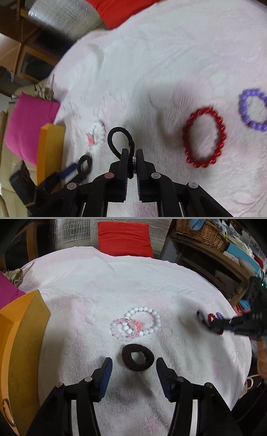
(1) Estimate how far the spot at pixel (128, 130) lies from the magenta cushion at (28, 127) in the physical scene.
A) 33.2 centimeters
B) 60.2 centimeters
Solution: B
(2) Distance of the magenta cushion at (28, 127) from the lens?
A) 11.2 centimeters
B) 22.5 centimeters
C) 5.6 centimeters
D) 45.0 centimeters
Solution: D
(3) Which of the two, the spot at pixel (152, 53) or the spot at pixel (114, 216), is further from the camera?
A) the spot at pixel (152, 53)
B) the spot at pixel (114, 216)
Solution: A
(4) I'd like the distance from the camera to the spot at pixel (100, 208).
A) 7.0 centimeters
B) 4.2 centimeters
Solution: B
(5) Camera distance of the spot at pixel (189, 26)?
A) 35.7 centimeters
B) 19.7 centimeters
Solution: B
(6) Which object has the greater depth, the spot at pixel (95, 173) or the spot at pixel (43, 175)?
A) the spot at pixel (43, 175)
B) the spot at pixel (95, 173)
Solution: A
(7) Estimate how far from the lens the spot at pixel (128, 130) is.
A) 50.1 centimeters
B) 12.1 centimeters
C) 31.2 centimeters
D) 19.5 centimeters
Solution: D
